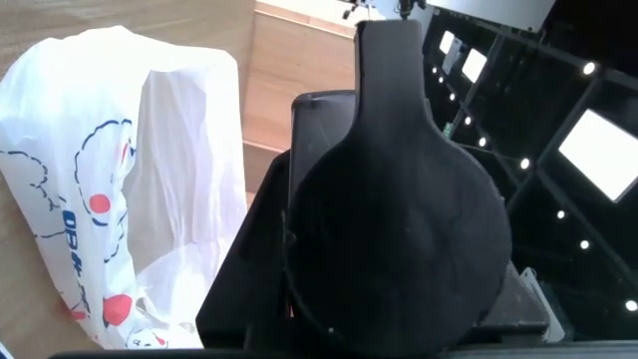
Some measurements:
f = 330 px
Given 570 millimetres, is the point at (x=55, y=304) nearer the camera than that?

Yes

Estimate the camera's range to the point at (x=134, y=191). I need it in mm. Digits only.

373

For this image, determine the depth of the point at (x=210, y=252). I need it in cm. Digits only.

43.4

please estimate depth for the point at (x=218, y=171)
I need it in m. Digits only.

0.368

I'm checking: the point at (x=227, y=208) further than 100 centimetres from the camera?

No

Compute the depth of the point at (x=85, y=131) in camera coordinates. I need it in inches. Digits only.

8.2

